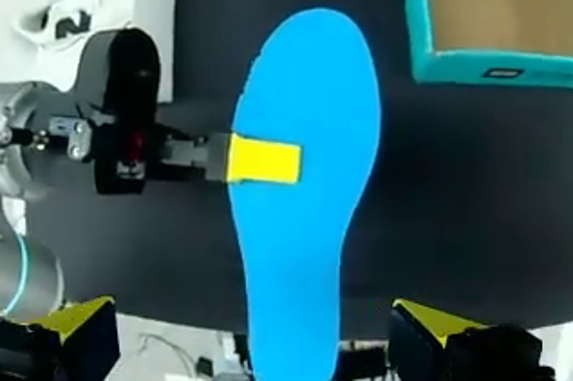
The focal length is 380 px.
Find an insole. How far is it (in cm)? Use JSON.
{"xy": [311, 98], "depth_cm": 22.3}
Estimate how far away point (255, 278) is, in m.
0.231
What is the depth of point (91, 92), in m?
0.223
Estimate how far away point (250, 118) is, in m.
0.230
